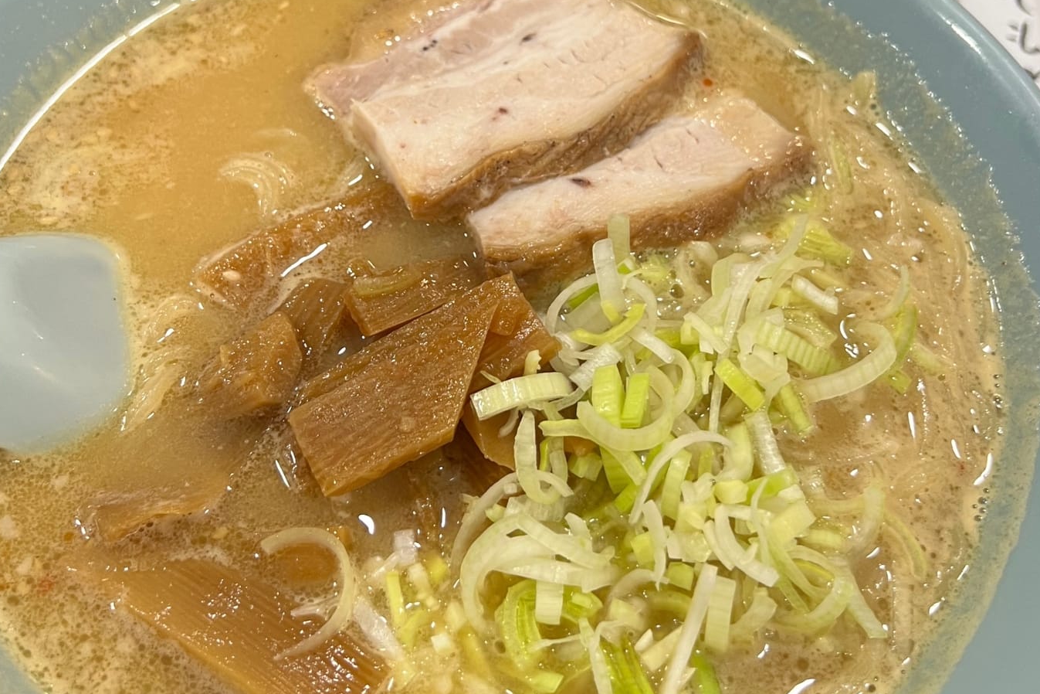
From the camera's point of view, which is nearer: the pork ramen at column 489, row 411 or the pork belly slice at column 507, row 88?
the pork ramen

Is the point at column 696, row 497 farther from the camera than the point at column 442, row 120? Reply YES or NO.
NO

What distance is the point at column 584, row 617 from the camera at? I need it in inches. Write numbers in words.
six inches

Tell me the distance from the viewpoint to the point at column 733, row 327. I need it in inches. Write numbers in words.
six inches

how far the point at column 584, row 617 from the point at column 442, row 120
I need it in inches. Write numbers in words.
three inches

Please give distance of the point at column 733, row 327 from the point at column 696, row 497. I need it in inches. Write numbers in words.
one inch

